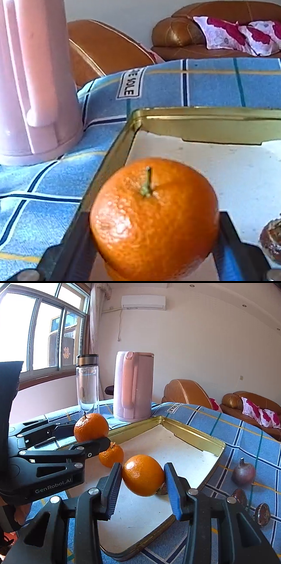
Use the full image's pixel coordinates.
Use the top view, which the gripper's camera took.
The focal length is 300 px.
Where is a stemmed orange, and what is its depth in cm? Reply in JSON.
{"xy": [154, 217], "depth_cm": 9.1}
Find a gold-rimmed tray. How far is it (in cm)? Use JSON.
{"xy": [213, 117], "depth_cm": 32.5}
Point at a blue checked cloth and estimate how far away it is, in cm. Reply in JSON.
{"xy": [260, 82], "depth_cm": 40.8}
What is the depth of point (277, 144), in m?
0.320
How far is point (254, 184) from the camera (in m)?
0.267
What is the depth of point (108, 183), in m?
0.106
